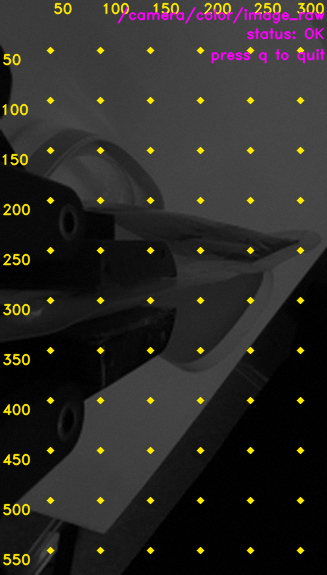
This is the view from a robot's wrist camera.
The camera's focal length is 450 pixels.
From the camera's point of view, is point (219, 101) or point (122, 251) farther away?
point (219, 101)
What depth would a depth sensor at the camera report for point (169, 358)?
approximately 8.9 in
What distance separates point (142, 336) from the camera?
approximately 3.8 in
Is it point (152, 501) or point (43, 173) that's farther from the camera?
point (152, 501)
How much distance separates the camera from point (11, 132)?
approximately 11.5 in
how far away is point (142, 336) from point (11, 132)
approximately 9.8 in
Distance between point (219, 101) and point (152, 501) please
approximately 58.0 in
